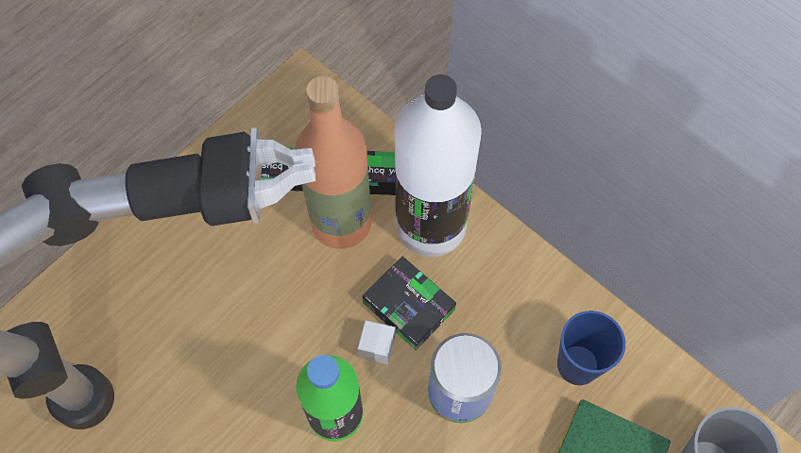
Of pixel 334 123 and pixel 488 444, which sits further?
pixel 488 444

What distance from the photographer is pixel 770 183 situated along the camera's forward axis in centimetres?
132.3

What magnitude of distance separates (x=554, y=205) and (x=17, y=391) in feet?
3.959

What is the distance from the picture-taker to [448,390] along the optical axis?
95.0 cm

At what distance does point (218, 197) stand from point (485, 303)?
0.416m

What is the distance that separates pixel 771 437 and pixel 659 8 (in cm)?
58.3

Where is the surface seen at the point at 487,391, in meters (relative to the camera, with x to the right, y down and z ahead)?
(0.090, 0.170, 0.950)

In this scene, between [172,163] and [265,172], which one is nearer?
[172,163]

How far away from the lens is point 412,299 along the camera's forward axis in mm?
1076

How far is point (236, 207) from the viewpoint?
80.3cm

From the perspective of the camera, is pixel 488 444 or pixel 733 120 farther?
pixel 733 120

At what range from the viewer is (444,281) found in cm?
111.6

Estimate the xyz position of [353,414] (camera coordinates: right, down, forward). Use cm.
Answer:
(-4.9, 19.8, 96.8)

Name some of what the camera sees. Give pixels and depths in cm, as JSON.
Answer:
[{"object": "bottle", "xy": [331, 397], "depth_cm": 90.2}, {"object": "block", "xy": [376, 342], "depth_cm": 104.8}]

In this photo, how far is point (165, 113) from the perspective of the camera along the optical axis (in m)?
2.174

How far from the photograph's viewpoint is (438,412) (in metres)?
1.040

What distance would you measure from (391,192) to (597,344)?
0.313 metres

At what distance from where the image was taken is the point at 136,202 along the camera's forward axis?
821mm
